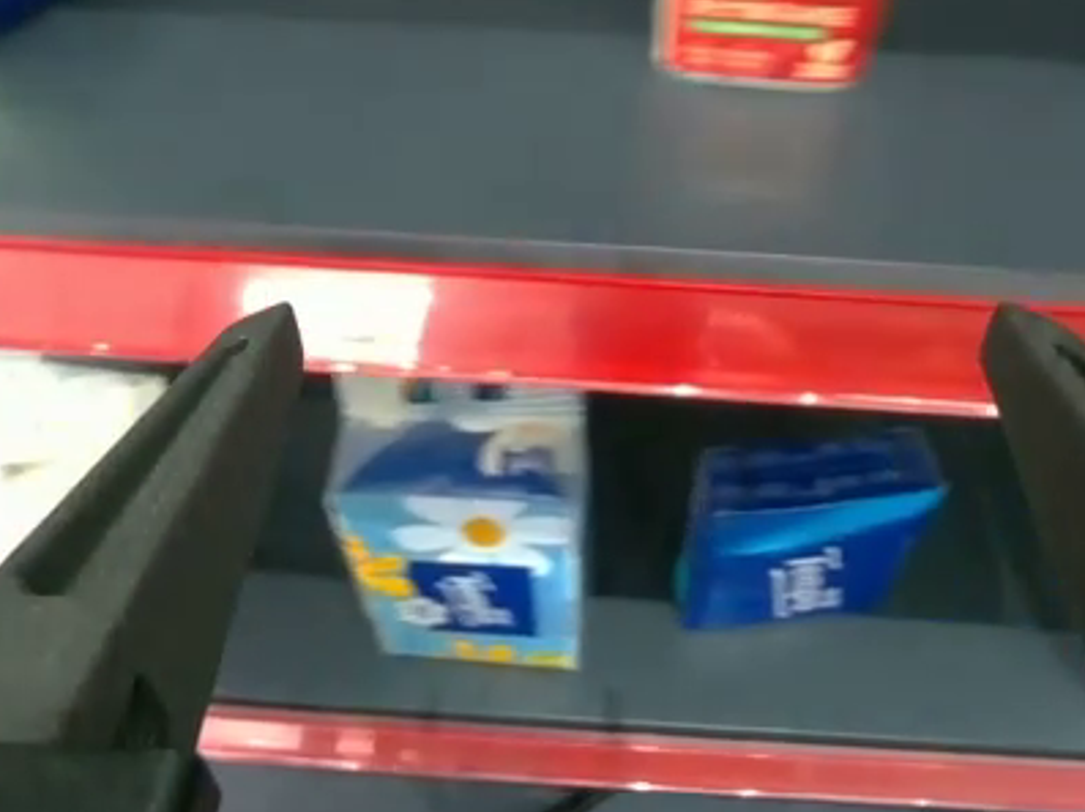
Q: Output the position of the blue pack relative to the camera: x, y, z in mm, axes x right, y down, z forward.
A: (151, 103, 567)
